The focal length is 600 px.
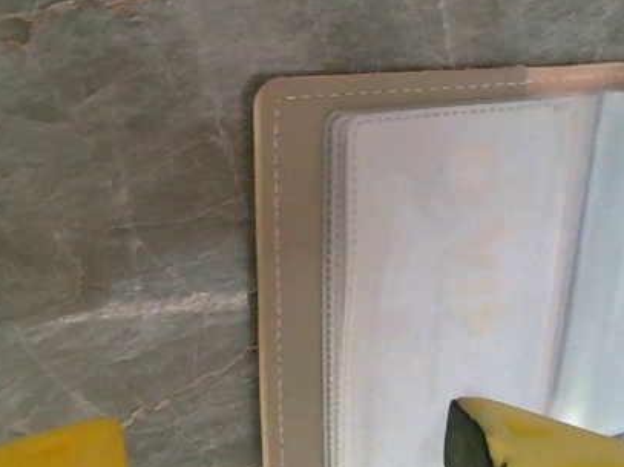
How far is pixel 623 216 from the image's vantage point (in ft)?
0.47

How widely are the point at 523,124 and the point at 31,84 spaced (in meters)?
0.10

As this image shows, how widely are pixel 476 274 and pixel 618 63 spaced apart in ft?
0.19

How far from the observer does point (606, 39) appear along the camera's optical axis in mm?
138

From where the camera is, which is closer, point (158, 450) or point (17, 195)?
point (17, 195)

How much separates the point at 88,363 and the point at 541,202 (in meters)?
0.10

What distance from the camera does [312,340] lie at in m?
0.14

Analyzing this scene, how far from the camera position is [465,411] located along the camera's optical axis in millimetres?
87

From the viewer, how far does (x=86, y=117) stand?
0.10 meters

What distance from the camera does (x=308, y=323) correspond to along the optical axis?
0.451 ft

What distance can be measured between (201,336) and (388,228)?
4.6 centimetres

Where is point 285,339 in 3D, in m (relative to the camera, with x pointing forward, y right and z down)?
(0.136, -0.006, 0.024)

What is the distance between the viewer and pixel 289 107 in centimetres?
11.5

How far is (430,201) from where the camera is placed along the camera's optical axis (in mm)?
125

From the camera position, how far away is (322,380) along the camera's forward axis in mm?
144

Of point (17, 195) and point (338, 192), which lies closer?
point (17, 195)

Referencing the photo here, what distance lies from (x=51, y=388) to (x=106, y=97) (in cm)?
6.1

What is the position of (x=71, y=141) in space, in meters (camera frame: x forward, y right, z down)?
(0.106, -0.044, -0.017)

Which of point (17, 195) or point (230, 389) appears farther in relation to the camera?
point (230, 389)

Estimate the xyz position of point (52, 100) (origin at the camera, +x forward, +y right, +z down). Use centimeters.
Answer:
(10.2, -4.6, -2.3)

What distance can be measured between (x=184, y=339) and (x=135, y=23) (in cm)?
6.5
